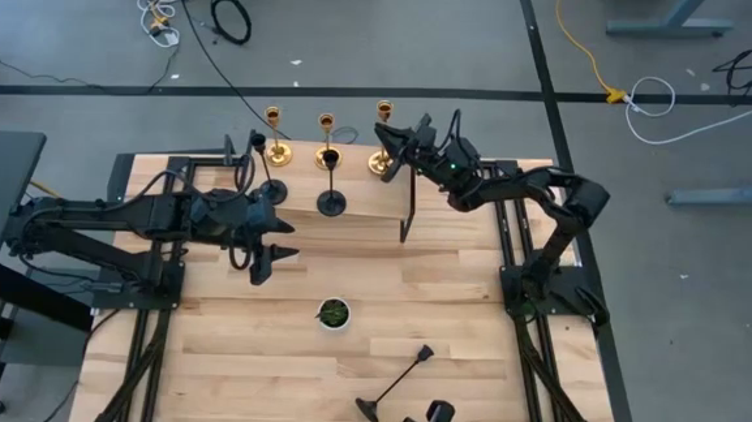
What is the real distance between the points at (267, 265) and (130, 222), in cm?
22.8
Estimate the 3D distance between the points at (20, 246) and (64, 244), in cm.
7.3
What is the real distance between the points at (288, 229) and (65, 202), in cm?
37.8
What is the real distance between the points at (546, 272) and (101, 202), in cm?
86.9
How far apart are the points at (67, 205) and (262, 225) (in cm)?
31.1
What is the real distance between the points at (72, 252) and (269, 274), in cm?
38.1
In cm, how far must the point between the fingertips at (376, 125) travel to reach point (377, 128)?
1.1
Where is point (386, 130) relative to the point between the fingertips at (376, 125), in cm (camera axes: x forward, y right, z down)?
-0.4, 2.3, 1.2
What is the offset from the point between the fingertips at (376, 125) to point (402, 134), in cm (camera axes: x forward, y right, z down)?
-1.5, 5.6, 2.4
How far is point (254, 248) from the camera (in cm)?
75.3
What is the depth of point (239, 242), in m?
0.73
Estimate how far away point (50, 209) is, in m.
0.66
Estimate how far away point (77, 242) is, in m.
0.78
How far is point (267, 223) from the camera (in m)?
0.70
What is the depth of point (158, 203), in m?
0.67
